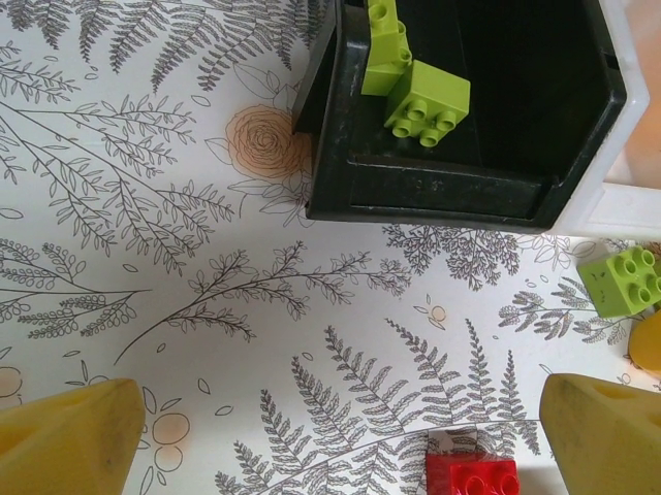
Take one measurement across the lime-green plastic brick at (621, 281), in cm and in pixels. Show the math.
Physical span ≈ 3.1 cm
Edge pixels: (613, 256), (633, 314)
Span in pixels = √((633 − 613)² + (314 − 256)²) = 61 px
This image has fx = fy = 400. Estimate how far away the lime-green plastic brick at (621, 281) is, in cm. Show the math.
Depth = focal length × physical span ÷ span in pixels = 400 × 3.1 ÷ 61 = 20.3 cm
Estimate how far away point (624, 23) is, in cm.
17.2
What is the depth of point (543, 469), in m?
0.190
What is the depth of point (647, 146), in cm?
25.8
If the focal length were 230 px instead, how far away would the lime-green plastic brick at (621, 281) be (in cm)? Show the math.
Depth = focal length × physical span ÷ span in pixels = 230 × 3.1 ÷ 61 = 11.7 cm
